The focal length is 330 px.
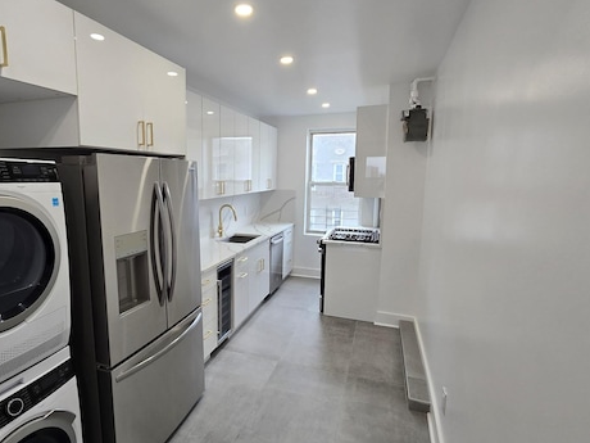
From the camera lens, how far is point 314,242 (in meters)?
5.24

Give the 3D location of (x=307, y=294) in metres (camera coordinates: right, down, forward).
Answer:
(0.12, 0.98, 4.48)

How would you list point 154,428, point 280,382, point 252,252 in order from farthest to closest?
1. point 252,252
2. point 280,382
3. point 154,428

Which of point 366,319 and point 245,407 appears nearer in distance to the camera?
point 245,407

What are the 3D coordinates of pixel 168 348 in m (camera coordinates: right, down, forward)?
(-0.75, 0.74, 1.83)

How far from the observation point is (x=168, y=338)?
185 cm

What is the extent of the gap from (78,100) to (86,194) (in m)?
0.43

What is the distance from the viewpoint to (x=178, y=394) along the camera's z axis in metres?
1.97

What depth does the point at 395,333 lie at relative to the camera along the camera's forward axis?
3.53 meters

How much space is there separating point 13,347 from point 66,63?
1166mm

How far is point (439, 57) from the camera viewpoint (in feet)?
8.81

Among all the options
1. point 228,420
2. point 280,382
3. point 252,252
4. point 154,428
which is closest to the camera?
point 154,428

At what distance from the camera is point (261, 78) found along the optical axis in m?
3.05

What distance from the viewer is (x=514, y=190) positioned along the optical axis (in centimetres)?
112

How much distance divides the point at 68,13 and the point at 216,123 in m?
1.83

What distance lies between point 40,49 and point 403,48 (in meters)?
2.25

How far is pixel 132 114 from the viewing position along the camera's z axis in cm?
170

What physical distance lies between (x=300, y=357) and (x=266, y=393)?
0.58 m

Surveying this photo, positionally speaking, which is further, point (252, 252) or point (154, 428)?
point (252, 252)

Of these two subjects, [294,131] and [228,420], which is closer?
[228,420]

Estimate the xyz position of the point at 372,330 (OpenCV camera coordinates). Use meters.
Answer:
(0.76, 1.13, 3.56)

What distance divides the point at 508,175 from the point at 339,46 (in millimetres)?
1642

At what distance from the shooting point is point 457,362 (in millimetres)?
1704
